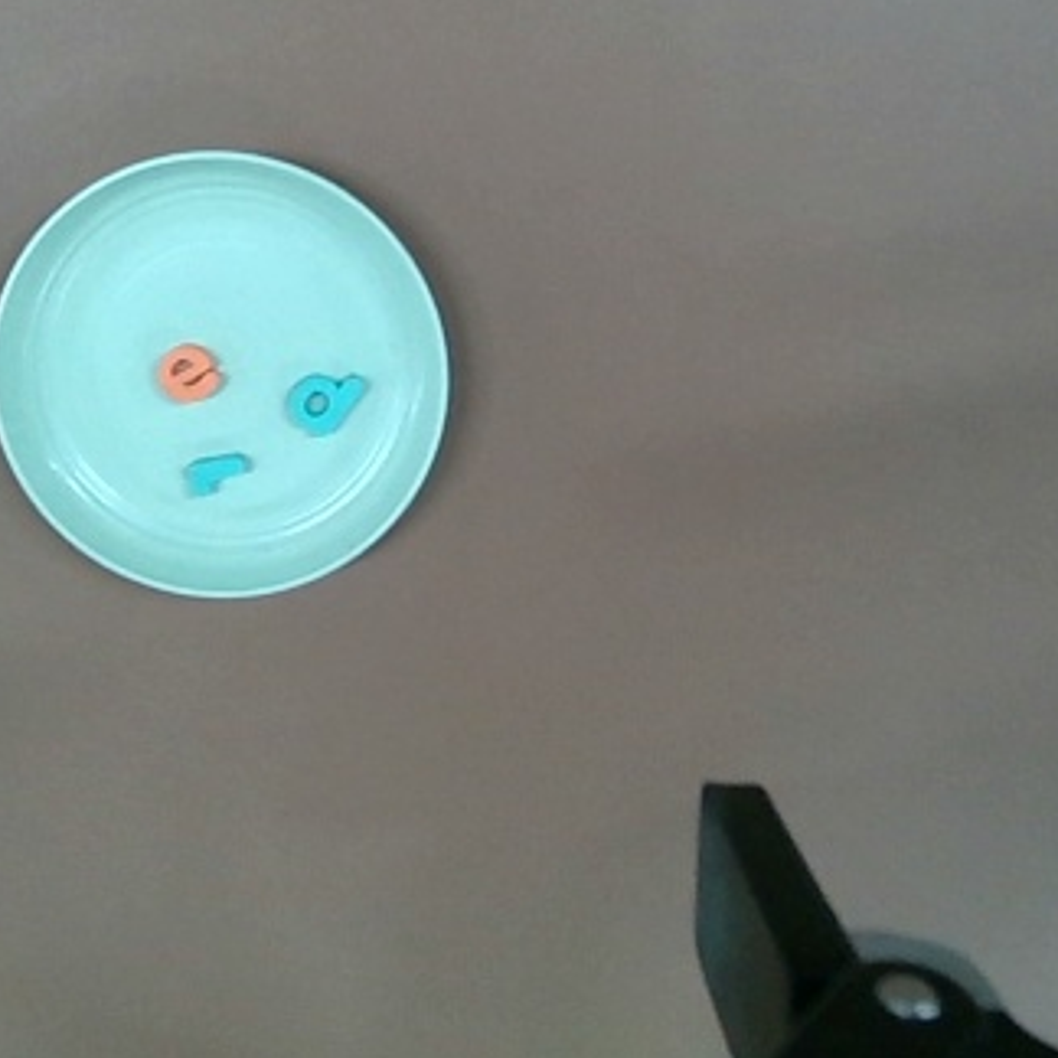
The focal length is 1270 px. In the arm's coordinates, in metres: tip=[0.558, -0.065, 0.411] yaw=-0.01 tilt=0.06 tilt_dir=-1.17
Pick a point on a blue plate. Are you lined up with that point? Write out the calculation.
Blue plate: at (213, 354)
Where the gripper would land: (368, 333)
Gap right in the image ≈ -0.070 m
Gap up in the image ≈ -0.009 m
Image right, in the arm's axes = (cos(yaw), sin(yaw)) = (cos(-0.01), sin(-0.01)) = (1.000, -0.010)
Image up, in the arm's axes = (-sin(yaw), cos(yaw)) = (0.010, 1.000)
Move = gap right × image right + gap up × image up = -0.070 × (1.000, -0.010) + (-0.009) × (0.010, 1.000) = (-0.070, -0.008) m
Goal = tip + move = (0.558, -0.065) + (-0.070, -0.008) = (0.488, -0.073) m
Distance to move = √((-0.070)² + (-0.008)²) = 0.070 m
Lined up (within 0.02 m)? 0.070 ≥ 0.02, so no
